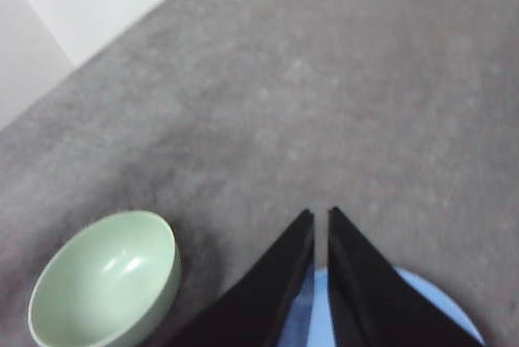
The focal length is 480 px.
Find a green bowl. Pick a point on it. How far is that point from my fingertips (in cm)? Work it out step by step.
Where the fingertips would meet: pixel (322, 224), depth ≈ 12.3 cm
Green bowl: pixel (105, 298), depth ≈ 49.2 cm
Forward = object depth − fingertip depth = 49.2 − 12.3 = 36.9 cm
Right of the fingertips ≈ -22.0 cm
Down from the fingertips ≈ 16.4 cm
Straight-line distance = √(forward² + right² + down²) = √(36.9² + (-22.0)² + 16.4²) = 46.0 cm
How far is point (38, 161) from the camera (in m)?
0.718
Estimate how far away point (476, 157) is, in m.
0.512
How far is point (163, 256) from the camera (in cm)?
50.1
